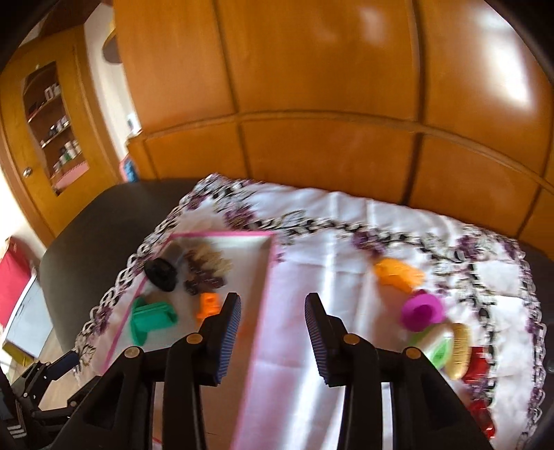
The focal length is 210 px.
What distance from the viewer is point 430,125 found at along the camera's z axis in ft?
0.884

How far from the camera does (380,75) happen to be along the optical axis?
0.820ft

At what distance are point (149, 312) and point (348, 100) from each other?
1.528 ft

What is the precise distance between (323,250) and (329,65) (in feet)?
1.095

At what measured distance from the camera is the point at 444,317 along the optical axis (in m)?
0.205

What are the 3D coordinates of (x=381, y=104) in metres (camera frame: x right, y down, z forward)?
(0.198, -0.251, 0.290)

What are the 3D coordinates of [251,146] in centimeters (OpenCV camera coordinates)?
(-4.8, -22.4, 46.6)

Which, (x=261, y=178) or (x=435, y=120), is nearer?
(x=435, y=120)

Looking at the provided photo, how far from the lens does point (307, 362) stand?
0.203m

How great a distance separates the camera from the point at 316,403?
168mm

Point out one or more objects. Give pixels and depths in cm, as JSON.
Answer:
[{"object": "magenta plastic cup", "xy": [421, 309], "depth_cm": 19.6}]

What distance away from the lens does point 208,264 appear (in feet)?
0.898

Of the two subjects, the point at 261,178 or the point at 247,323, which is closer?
the point at 247,323

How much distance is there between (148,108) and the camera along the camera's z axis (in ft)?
1.530

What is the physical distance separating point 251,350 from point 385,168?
16.06 inches

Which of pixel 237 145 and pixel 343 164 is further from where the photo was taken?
pixel 237 145

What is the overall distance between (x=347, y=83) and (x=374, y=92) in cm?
5.2

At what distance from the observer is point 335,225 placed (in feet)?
1.145
